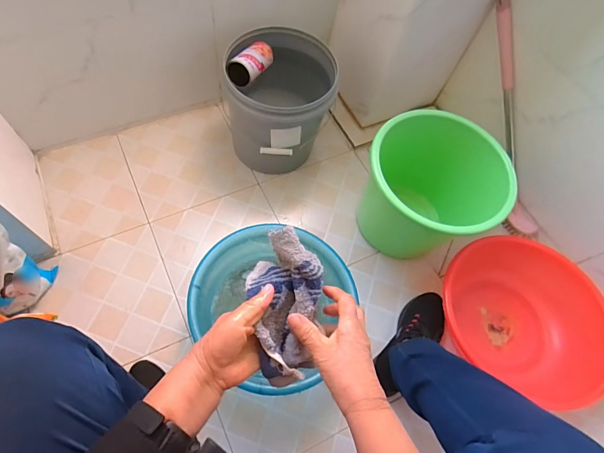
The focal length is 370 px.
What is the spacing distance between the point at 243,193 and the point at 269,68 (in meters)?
0.308

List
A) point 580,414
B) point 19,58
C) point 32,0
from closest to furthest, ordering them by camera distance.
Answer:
point 32,0 → point 19,58 → point 580,414

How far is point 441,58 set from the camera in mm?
955

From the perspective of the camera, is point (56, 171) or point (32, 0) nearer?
point (32, 0)

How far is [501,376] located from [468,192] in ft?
1.356

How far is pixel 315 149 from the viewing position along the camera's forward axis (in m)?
1.018

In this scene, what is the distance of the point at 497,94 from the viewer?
89.9 cm

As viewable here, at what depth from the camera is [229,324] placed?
396mm

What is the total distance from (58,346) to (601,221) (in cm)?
100.8

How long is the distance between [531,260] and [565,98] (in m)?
0.341

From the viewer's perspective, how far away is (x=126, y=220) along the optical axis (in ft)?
2.830

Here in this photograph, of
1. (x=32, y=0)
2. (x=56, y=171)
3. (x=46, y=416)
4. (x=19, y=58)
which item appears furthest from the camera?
(x=56, y=171)

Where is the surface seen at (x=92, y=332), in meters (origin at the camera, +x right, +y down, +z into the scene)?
(-0.450, 0.226, 0.744)

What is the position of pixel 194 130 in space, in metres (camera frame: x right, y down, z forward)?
(-0.301, -0.267, 0.986)

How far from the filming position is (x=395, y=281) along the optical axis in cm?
90.4

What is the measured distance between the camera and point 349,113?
1.054m

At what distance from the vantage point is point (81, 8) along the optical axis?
2.203 ft

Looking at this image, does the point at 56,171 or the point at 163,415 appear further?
the point at 56,171

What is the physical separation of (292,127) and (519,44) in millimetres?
515

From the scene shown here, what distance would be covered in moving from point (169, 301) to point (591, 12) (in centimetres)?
98.2

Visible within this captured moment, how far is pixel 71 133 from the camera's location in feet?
2.904

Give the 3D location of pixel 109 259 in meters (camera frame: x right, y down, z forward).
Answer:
(-0.454, 0.078, 0.819)

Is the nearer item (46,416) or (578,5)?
(46,416)
